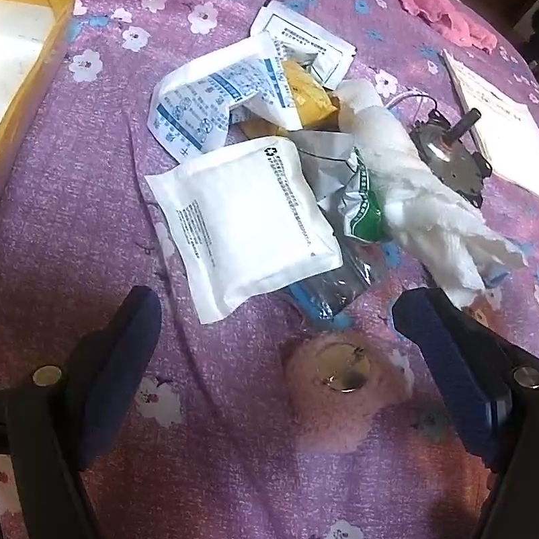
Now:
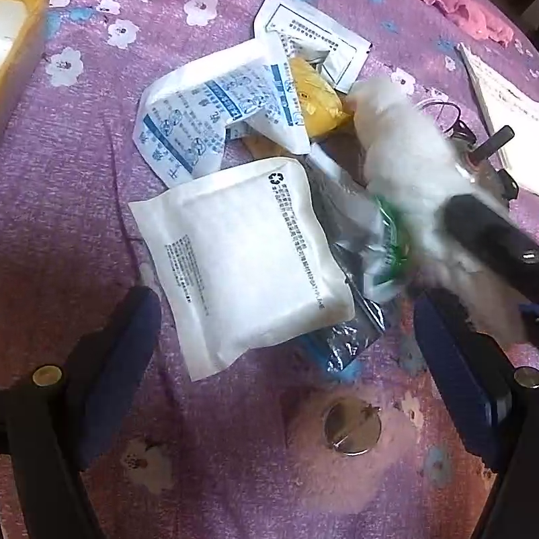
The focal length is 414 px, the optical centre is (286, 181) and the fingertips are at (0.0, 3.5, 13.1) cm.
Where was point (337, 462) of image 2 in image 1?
[331, 399]
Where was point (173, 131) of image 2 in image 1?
[184, 115]
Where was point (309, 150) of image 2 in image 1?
[299, 129]
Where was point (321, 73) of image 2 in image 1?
[310, 73]
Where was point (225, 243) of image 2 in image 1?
[229, 205]
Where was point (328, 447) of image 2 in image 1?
[322, 385]
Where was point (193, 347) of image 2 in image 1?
[201, 294]
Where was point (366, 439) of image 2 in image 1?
[356, 378]
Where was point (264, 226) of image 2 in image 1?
[262, 189]
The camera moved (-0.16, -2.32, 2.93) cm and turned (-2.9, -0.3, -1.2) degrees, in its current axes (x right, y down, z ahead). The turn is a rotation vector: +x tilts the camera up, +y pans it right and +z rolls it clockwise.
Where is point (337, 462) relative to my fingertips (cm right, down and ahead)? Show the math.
Match in image 1: (331, 399)
Lens distortion: too large to triangulate
Depth ≈ 12.8 cm
Right of the camera ≈ 1.9 cm
Down from the camera ≈ 10.5 cm
From the fingertips = (right, down, depth) − fingertips = (1.9, 10.5, 12.8) − (0.0, 3.5, 13.1) = (1.9, 7.0, -0.3) cm
Between the fingers? no
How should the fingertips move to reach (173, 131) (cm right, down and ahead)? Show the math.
Match in image 1: (184, 115)
Lens distortion: small
Without the rotation = (184, 115) rotated by (2.9, 0.3, 1.2) degrees = (187, 91)
Shift in y = 91 − 131 = -40 px
Pixels from centre = 91 − 181 = -90 px
Depth = (focal length × move down − pixels from centre × move ahead) ÷ shift = (414 × (-2.32) − (-90) × 2.93) ÷ (-40) = (-960.48 − (-263.7)) ÷ (-40) = -696.78 ÷ (-40) = 17.4 cm
Right of the camera ≈ -4.9 cm
Down from the camera ≈ -2.2 cm
From the fingertips = (right, down, depth) − fingertips = (-4.9, -2.2, 17.4) − (0.0, 3.5, 13.1) = (-4.9, -5.7, 4.3) cm
Between the fingers? no
